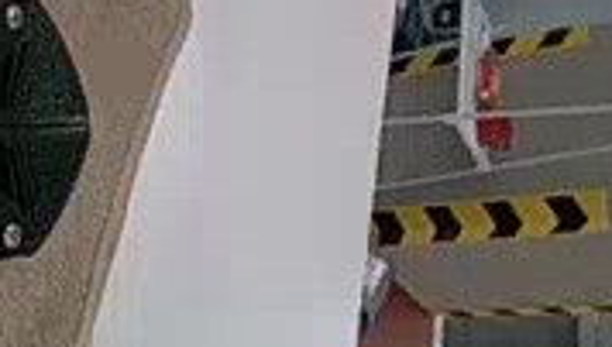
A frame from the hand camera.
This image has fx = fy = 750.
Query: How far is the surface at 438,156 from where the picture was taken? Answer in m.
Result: 2.42
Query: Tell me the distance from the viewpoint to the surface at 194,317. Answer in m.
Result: 0.37
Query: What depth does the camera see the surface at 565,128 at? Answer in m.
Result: 2.25
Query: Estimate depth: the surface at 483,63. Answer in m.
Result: 2.24
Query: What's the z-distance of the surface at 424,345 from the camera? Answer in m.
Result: 3.01
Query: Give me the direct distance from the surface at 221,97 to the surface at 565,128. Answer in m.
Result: 2.02
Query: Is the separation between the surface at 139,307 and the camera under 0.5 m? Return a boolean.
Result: True
